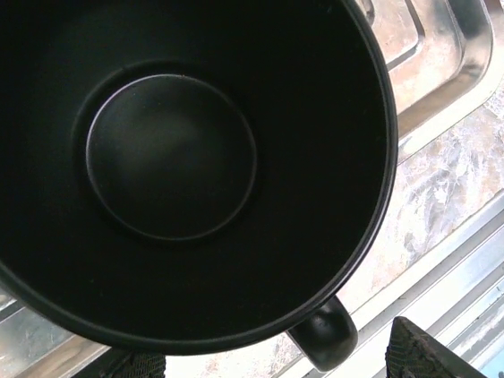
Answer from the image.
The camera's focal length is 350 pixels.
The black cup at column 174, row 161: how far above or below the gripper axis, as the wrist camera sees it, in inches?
up: 1.1
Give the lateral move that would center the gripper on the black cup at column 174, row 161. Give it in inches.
left: 1.6
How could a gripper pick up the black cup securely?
Grasp it firmly by its handle or rim and keep it level while lifting.
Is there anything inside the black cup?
No, it looks empty
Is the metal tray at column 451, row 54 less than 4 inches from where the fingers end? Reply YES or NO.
NO
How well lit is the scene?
Brightly lit, with shiny reflections on the metal
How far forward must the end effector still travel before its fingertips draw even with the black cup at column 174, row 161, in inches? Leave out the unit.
2.6
